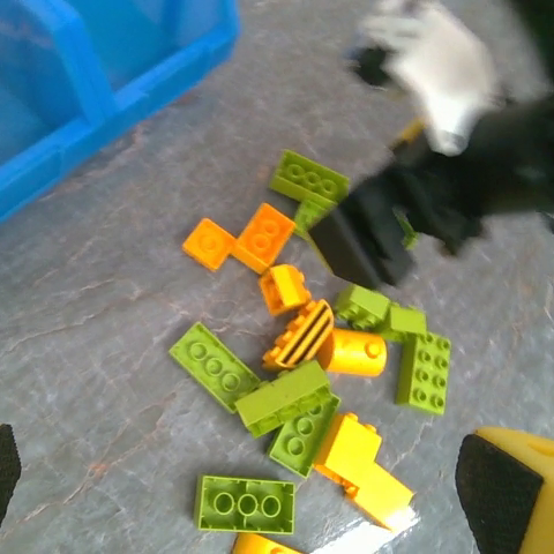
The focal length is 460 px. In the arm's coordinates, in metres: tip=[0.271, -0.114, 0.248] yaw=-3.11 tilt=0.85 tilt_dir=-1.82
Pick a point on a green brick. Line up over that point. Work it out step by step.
Green brick: pixel (200, 352)
Where the gripper would land: (138, 447)
Gap right in the picture ≈ 0.040 m
Gap up in the picture ≈ 0.066 m
Picture right, in the arm's axes = (cos(yaw), sin(yaw)) = (cos(-3.11), sin(-3.11)) = (-1.000, -0.032)
Picture up, in the arm's axes = (-sin(yaw), cos(yaw)) = (0.032, -1.000)
Move = gap right · picture right + gap up · picture up = 0.040 · (-1.000, -0.032) + 0.066 · (0.032, -1.000) = (-0.038, -0.067) m
New position = tip + move = (0.271, -0.114) + (-0.038, -0.067) = (0.233, -0.181) m
Length of the move = √((-0.038)² + (-0.067)²) = 0.077 m
Lined up to begin with (within 0.02 m)? 0.077 ≥ 0.02, so no
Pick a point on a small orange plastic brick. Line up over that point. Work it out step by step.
Small orange plastic brick: pixel (259, 245)
Where the gripper would land: (138, 447)
Gap right in the picture ≈ 0.084 m
Gap up in the picture ≈ 0.151 m
Picture right, in the arm's axes = (cos(yaw), sin(yaw)) = (cos(-3.11), sin(-3.11)) = (-1.000, -0.032)
Picture up, in the arm's axes = (-sin(yaw), cos(yaw)) = (0.032, -1.000)
Move = gap right · picture right + gap up · picture up = 0.084 · (-1.000, -0.032) + 0.151 · (0.032, -1.000) = (-0.079, -0.154) m
New position = tip + move = (0.271, -0.114) + (-0.079, -0.154) = (0.192, -0.268) m
Length of the move = √((-0.079)² + (-0.154)²) = 0.173 m
Lined up to begin with (within 0.02 m)? 0.173 ≥ 0.02, so no
